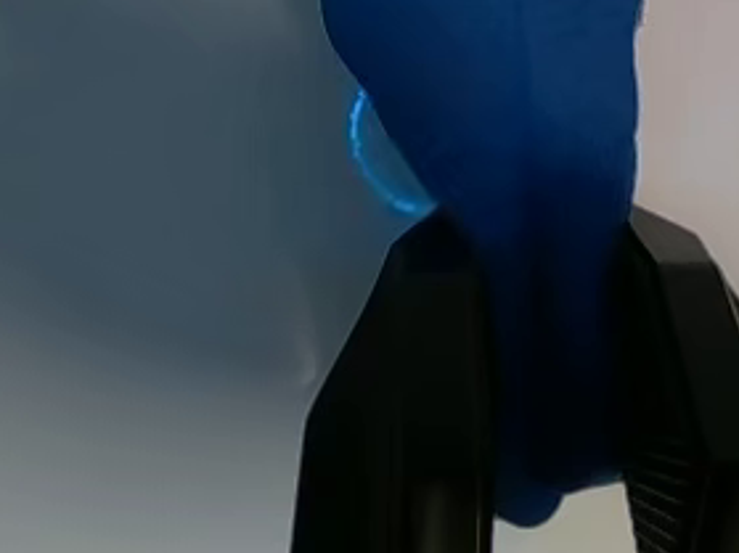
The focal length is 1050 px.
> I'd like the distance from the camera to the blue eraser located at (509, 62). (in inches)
4.9 inches
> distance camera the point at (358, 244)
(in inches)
6.4 inches
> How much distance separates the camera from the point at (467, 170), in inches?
4.9 inches
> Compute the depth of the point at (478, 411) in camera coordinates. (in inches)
3.7 inches
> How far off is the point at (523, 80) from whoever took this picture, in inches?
4.9 inches
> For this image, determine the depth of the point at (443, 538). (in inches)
3.3 inches
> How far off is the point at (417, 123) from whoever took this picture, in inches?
4.9 inches
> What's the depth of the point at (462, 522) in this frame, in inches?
3.4 inches
